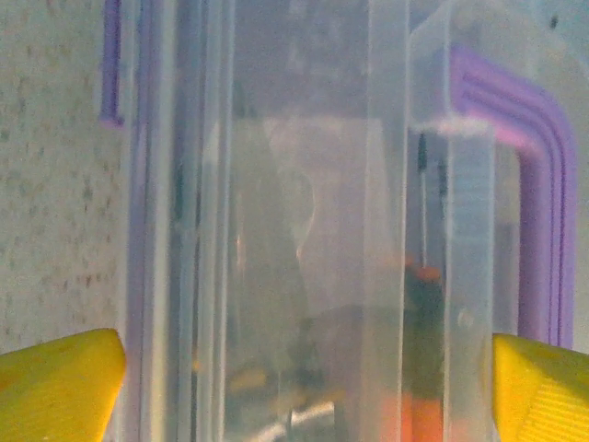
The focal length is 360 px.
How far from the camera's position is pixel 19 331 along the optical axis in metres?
0.151

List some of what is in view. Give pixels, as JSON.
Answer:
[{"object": "black-and-orange screwdriver", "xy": [423, 368]}, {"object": "clear lid", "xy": [313, 184]}, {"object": "purple handle", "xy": [543, 184]}]

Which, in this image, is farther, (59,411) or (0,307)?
(0,307)

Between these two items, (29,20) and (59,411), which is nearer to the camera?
(59,411)

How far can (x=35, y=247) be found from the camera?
0.504 feet

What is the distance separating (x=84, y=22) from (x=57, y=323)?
136 millimetres

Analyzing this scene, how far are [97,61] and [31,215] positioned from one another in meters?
0.076

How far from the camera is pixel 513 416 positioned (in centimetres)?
7.9

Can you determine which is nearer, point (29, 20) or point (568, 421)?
point (568, 421)

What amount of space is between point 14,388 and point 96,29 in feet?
0.525

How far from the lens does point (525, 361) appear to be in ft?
0.246

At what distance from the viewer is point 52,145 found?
15.7cm

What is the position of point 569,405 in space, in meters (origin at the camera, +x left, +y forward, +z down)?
(-0.049, 0.064, 0.033)

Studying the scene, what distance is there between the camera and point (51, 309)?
0.511 feet

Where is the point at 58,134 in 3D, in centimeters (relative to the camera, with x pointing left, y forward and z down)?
(10.5, 15.7, -3.8)

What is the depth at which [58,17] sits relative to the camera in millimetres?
158

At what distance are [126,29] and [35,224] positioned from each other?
0.318ft

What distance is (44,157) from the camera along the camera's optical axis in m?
0.155
